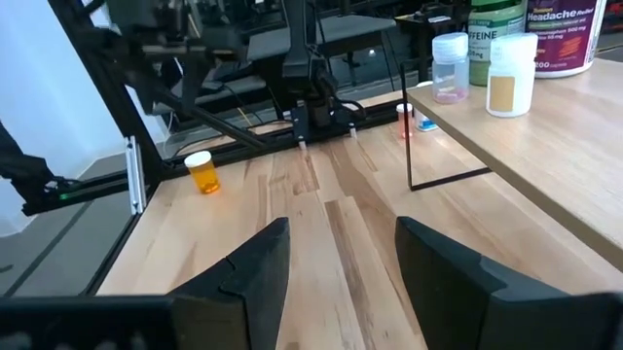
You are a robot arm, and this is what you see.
Input: how far away is the spot at pixel (319, 173) from the camera in this shot
A rough figure will do. Use a full sentence.
Output: The range from the camera to the spot at pixel (319, 173) is 56 centimeters.
Input: Say the depth of the spot at pixel (563, 110). A rough figure will do. Use a full sentence.
Output: The range from the camera to the spot at pixel (563, 110) is 26 centimeters.
Input: how far is it the orange bottle near (202, 172) to the spot at pixel (305, 323)
A rough figure will do. Use a full sentence. Answer skip if you can't see it.
Output: distance from the orange bottle near (202, 172) to the spot at pixel (305, 323) is roughly 35 centimeters
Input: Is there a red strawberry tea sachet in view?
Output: no
